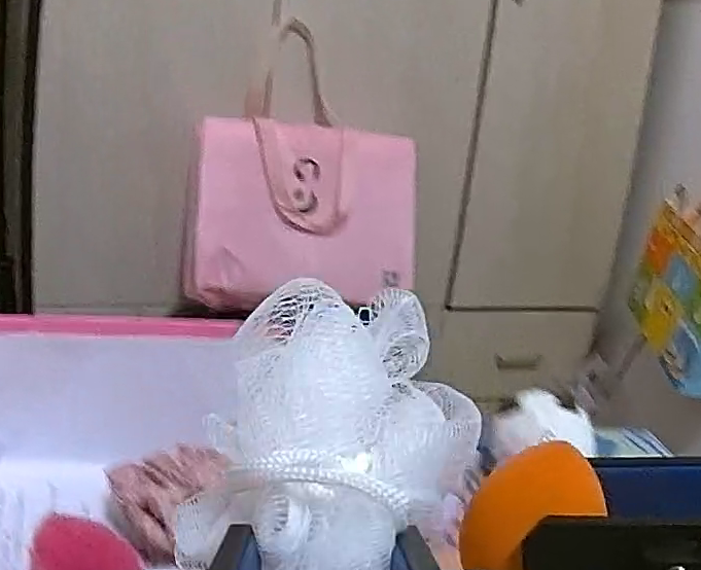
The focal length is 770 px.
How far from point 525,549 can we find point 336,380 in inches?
2.48

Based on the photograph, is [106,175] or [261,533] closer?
[261,533]

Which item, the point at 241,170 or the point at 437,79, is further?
the point at 437,79

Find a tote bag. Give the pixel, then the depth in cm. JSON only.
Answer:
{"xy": [302, 223], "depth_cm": 107.4}

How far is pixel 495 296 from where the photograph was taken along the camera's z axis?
1.368m

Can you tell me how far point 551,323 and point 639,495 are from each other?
4.132 feet

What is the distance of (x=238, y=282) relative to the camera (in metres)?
1.040

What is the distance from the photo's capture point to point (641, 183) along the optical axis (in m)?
1.370

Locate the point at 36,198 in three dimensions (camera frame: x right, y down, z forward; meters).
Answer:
(-0.455, -0.135, 1.056)

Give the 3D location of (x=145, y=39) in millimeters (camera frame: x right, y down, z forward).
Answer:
(-286, -355, 1033)

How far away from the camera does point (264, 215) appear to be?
1.060 m

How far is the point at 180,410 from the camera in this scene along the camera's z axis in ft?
1.591

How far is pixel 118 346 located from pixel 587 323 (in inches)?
46.02

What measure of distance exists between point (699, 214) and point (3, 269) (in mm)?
1126

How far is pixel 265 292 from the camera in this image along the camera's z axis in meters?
1.051

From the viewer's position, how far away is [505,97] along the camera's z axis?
1.238m

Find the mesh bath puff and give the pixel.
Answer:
(324, 471)

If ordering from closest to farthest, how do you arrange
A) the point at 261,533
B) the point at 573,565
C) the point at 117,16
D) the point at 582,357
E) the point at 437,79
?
1. the point at 261,533
2. the point at 573,565
3. the point at 117,16
4. the point at 437,79
5. the point at 582,357

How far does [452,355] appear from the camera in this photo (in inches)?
54.41
